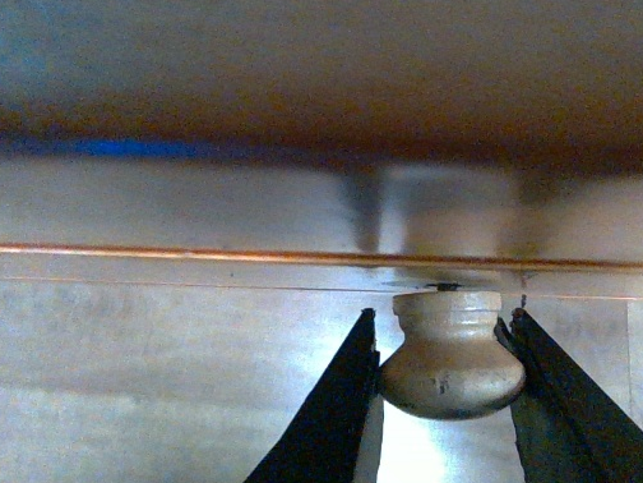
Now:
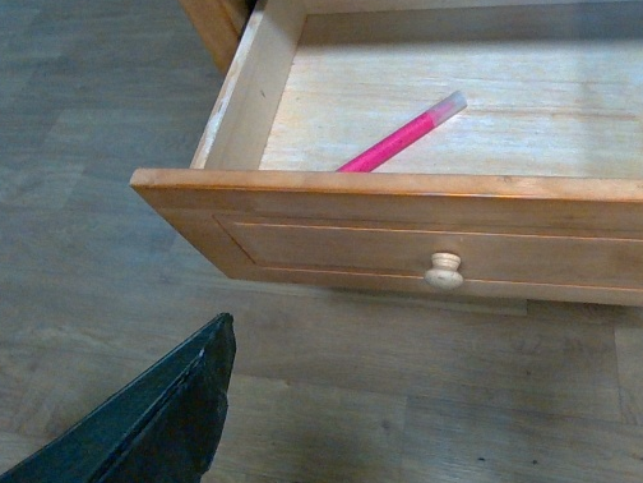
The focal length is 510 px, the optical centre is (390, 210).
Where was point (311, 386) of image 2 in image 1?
[176, 404]
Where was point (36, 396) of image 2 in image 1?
out of view
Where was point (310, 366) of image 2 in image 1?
[172, 372]
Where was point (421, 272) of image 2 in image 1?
out of view
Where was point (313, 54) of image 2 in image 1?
out of view
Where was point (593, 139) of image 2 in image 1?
out of view
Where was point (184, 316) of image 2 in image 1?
out of view
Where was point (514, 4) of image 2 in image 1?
out of view
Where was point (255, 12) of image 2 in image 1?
out of view
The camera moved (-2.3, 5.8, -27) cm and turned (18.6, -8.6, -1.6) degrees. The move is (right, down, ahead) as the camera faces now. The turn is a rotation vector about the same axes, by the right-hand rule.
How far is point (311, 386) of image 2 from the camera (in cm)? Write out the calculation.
Match in image 1: (176, 404)
Lens distortion: small
Corrected for the turn = (176, 404) rotated by (-18.6, 8.6, 1.6) degrees = (221, 603)
Shift in y = 603 - 386 = 217 px
Pixels from centre = 603 - 210 = 393 px
Depth = (focal length * move down - pixels from centre * move ahead) / shift = (510 * 5.8 - 393 * (-27)) / 217 = (2958 - (-10611)) / 217 = 13569 / 217 = 62.5 cm
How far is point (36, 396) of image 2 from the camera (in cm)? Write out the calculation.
Match in image 1: out of view, so can't triangulate
Depth by eye ~ 66.5 cm
